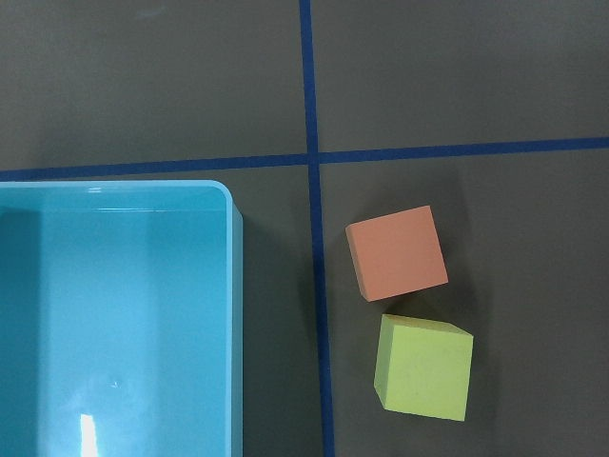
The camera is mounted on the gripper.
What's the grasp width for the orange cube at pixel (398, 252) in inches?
My estimate is 2.6 in.

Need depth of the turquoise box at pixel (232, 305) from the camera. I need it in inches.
Approximately 12.1 in.

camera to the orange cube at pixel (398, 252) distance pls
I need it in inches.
It's about 13.2 in away.

